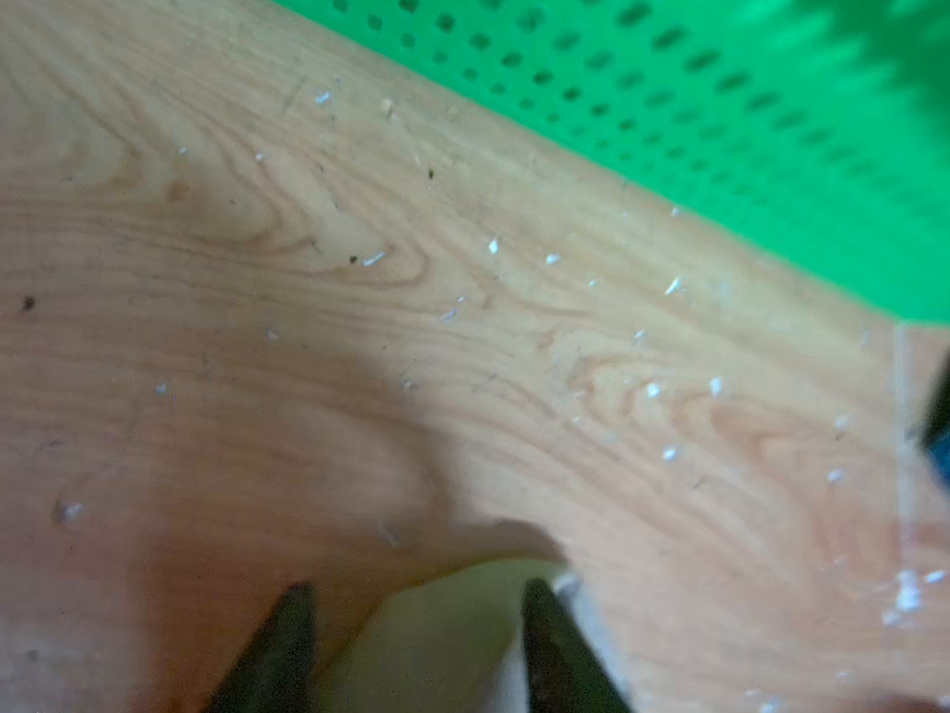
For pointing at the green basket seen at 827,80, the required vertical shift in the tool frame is up.
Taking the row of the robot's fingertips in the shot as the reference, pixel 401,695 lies below it.
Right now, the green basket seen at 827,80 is 0.11 m from the gripper tips.
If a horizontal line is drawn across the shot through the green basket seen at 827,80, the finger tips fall below it.
